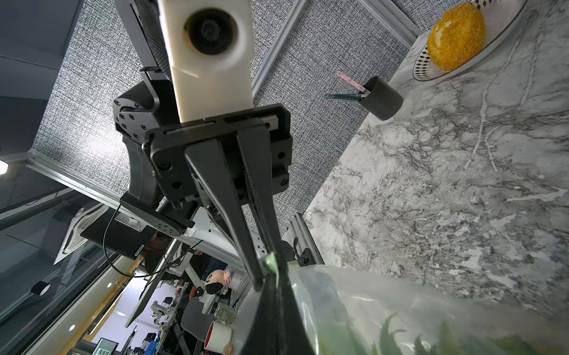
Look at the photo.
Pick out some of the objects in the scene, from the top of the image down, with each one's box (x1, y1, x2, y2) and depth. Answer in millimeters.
1. white patterned plate: [413, 0, 527, 81]; 399 mm
2. yellow bread bun: [427, 3, 486, 71]; 402 mm
3. dark gray cup: [359, 76, 403, 120]; 566 mm
4. white bucket: [204, 322, 232, 354]; 782 mm

